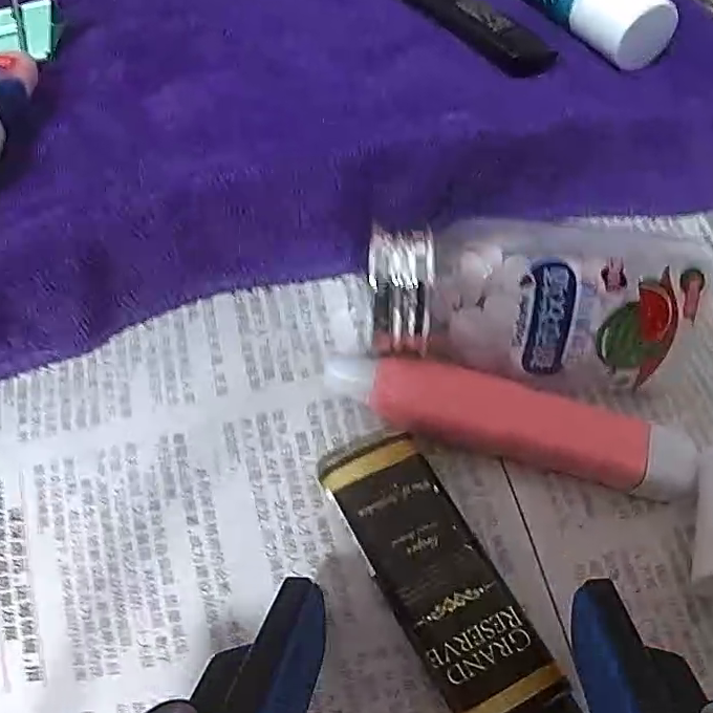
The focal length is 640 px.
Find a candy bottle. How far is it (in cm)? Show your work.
Position in the image: (543, 311)
Edges: (531, 382), (543, 224)
Apparent span = √((543 − 531)² + (382 − 224)²) = 158 px
Physical span ≈ 3.6 cm
Distance = focal length × physical span ÷ apparent span = 640 × 3.6 ÷ 158 = 14.6 cm
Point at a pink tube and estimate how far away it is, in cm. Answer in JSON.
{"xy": [520, 426], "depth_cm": 14.1}
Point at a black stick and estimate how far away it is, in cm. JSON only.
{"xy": [469, 17], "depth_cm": 20.3}
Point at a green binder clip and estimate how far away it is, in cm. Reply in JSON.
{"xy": [6, 28], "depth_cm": 16.4}
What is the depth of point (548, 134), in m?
0.151
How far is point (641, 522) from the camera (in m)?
0.149
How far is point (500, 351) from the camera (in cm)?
14.1
